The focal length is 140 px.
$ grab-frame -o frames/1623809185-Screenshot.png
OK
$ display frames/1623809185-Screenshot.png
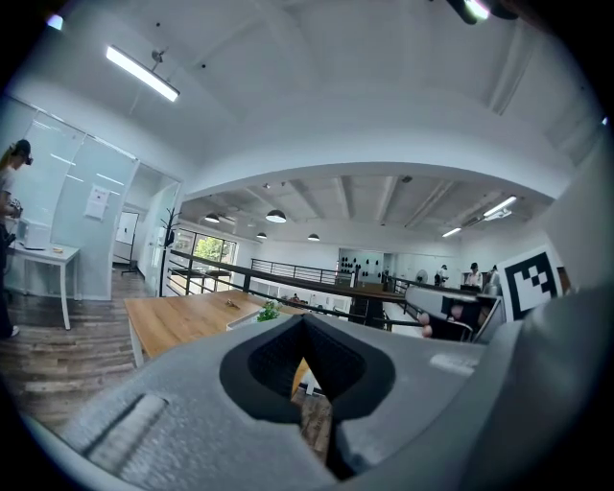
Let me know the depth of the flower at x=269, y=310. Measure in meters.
roughly 0.63 m
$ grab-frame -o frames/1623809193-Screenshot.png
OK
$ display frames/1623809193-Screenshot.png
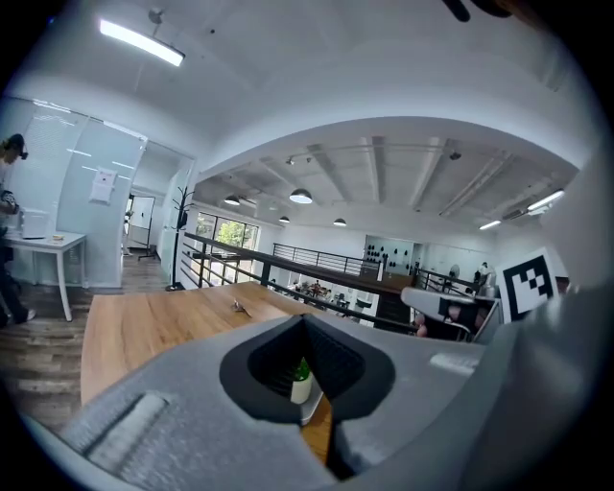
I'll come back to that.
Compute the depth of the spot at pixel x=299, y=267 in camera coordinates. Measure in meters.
roughly 1.07 m
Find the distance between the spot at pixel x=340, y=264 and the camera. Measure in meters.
roughly 6.83 m
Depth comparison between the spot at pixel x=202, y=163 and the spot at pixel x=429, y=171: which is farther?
the spot at pixel x=429, y=171
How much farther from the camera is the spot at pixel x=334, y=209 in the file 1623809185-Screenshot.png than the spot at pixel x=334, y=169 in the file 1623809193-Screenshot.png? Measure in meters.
1.93 m
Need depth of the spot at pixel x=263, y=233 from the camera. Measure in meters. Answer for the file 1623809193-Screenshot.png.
roughly 7.13 m
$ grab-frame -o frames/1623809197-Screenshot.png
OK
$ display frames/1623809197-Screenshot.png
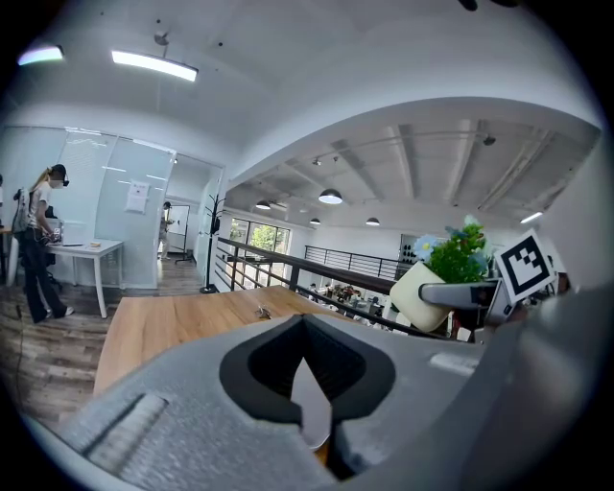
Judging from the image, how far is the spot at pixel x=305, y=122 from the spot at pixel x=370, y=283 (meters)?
roughly 1.65 m
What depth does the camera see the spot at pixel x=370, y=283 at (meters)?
roughly 0.77 m
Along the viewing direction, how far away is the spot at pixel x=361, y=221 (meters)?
roughly 6.43 m
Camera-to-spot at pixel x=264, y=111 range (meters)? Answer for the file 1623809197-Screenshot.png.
roughly 2.12 m
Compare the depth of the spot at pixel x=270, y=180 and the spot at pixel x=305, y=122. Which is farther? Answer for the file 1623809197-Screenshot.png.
the spot at pixel x=270, y=180
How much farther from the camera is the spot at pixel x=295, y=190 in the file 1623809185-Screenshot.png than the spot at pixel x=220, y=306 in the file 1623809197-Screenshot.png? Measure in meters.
3.93 m
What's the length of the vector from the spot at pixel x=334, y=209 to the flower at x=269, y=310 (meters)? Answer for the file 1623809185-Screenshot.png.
roughly 5.96 m
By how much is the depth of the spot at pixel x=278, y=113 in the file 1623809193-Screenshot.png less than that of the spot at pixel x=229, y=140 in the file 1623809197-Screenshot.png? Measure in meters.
0.98 m
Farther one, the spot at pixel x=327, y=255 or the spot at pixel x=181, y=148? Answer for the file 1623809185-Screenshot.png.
the spot at pixel x=327, y=255
